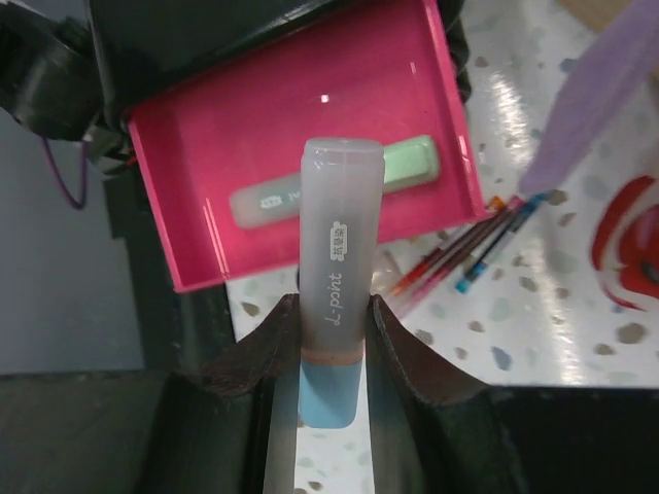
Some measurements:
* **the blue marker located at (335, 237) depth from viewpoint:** 11.6 cm
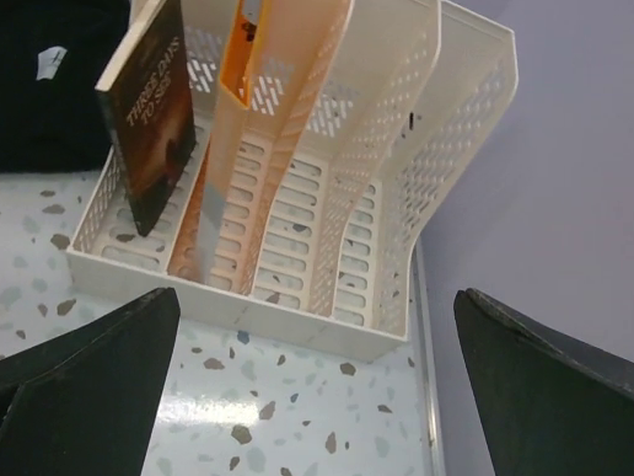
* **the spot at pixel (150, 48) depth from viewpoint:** 39.8 cm
